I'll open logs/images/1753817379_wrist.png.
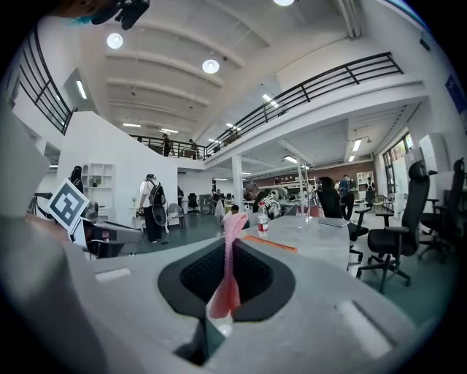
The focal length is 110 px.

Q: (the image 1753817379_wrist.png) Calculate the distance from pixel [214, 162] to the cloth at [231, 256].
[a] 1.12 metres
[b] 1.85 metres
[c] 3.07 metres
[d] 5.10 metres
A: d
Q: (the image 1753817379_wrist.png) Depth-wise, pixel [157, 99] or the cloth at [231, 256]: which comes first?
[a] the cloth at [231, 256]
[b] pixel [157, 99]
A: a
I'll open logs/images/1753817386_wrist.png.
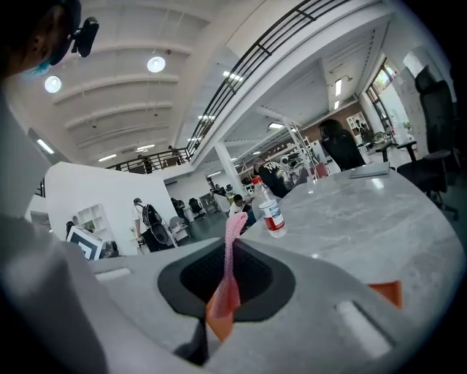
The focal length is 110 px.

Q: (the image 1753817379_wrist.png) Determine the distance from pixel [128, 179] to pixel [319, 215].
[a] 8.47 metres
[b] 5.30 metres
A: b
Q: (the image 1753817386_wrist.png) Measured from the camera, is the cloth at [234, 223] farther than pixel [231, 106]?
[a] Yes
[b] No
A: b
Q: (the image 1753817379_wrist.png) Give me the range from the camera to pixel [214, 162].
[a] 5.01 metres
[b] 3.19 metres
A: a
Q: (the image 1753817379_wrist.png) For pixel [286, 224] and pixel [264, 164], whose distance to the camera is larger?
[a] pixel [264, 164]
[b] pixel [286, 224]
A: a
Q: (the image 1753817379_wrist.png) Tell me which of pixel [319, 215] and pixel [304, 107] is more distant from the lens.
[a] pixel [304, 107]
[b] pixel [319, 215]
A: b
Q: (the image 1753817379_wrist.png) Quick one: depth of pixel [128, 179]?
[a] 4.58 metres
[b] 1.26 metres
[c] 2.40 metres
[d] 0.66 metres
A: c
